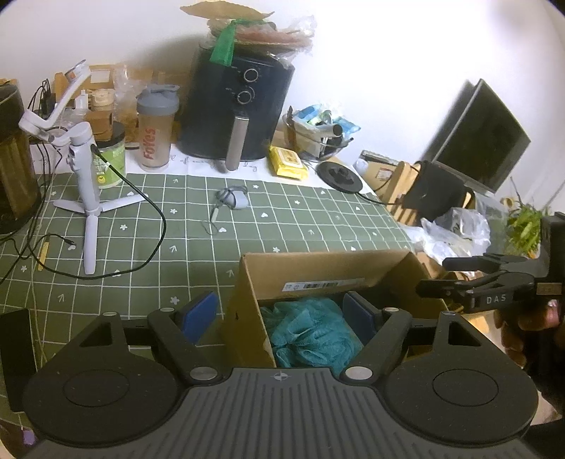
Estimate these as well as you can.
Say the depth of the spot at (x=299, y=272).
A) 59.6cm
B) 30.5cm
B
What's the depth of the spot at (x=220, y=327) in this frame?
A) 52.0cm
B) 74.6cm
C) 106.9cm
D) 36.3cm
D
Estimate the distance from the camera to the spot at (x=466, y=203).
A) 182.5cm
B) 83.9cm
B
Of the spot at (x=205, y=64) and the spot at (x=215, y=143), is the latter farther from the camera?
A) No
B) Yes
B
